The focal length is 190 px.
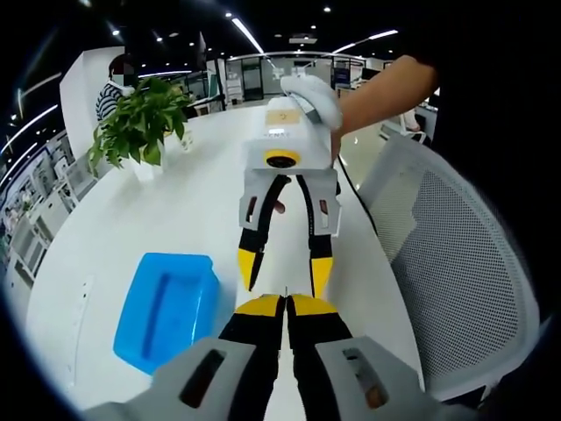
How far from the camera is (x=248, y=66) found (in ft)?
15.186

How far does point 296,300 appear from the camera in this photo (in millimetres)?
98

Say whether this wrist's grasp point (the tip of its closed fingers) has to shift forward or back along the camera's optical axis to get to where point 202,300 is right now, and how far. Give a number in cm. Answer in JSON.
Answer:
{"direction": "forward", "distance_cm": 6.1}

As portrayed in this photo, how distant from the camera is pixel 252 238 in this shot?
182 mm

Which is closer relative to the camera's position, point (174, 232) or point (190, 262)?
point (190, 262)

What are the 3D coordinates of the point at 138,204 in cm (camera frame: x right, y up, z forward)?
(-41.2, 1.8, 40.6)

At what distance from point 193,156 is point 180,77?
5733mm

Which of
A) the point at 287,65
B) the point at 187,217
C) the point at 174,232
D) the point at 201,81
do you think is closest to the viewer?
the point at 174,232

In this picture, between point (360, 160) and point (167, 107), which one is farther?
point (360, 160)

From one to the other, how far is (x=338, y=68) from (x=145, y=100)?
6087 mm

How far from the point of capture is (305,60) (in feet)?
14.713

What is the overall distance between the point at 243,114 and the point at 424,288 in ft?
4.538

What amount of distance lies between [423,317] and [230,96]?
6.876 metres

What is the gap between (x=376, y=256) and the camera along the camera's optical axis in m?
0.259

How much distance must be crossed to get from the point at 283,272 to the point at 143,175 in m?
0.587

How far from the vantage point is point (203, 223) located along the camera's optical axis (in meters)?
0.339

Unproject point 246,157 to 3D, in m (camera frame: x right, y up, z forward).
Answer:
(-0.029, 0.041, 0.136)

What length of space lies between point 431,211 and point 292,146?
24.7 cm

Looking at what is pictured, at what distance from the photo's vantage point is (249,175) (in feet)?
0.611

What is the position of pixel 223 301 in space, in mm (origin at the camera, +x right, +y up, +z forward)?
(-83, -122, 220)

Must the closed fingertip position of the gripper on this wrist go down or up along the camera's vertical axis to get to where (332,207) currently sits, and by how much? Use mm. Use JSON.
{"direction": "up", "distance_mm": 62}

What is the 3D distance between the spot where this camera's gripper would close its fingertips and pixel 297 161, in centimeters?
9.7

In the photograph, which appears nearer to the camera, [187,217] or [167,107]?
[187,217]

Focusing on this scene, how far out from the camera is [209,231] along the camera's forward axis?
1.054 ft

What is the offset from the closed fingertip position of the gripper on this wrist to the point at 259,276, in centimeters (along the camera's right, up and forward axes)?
(-3.8, -3.4, 13.4)

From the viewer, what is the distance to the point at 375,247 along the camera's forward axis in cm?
27.2

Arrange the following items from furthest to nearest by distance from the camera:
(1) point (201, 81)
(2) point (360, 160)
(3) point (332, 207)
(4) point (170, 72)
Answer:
(1) point (201, 81) → (4) point (170, 72) → (2) point (360, 160) → (3) point (332, 207)
